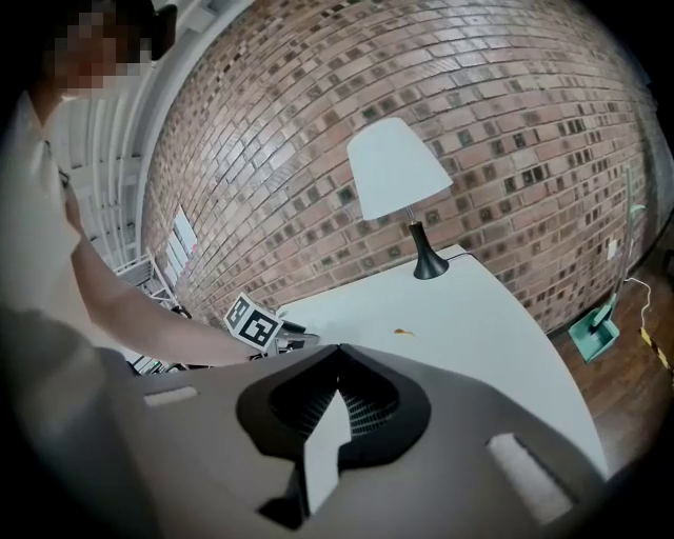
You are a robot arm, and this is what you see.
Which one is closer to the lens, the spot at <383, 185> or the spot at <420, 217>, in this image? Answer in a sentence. The nearer one is the spot at <383, 185>.
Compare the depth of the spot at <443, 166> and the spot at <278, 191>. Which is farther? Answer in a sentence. The spot at <278, 191> is the more distant one.
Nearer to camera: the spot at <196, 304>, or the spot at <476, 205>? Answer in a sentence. That would be the spot at <476, 205>.
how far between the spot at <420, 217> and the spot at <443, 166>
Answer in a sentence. It's about 166 mm.
